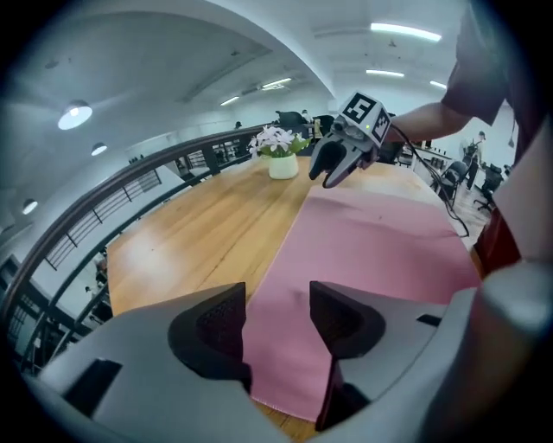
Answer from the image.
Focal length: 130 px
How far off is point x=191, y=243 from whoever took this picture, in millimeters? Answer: 243 mm
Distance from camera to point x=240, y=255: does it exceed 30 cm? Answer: Nope
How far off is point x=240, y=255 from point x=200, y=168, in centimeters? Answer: 715.1 cm
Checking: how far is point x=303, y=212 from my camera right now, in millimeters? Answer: 283 mm
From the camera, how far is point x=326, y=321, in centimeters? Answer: 6.9 cm
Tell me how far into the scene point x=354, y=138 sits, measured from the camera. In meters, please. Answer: 0.205 m
